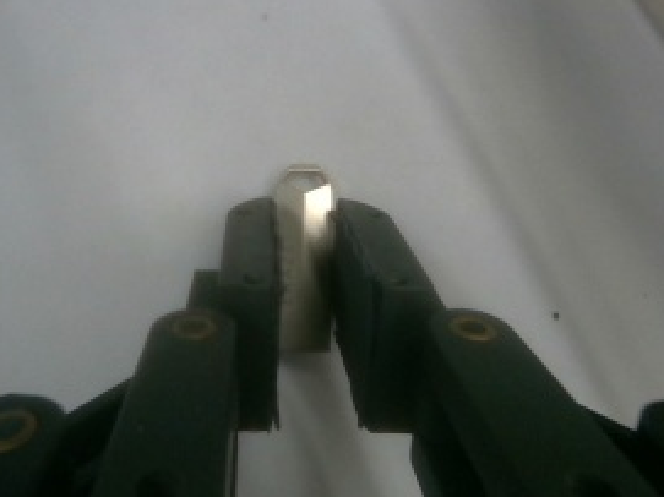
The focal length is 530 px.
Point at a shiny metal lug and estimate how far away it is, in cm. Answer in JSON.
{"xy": [302, 263], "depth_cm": 9.9}
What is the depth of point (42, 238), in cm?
11.1
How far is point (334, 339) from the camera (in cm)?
10.1
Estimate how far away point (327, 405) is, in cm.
10.7
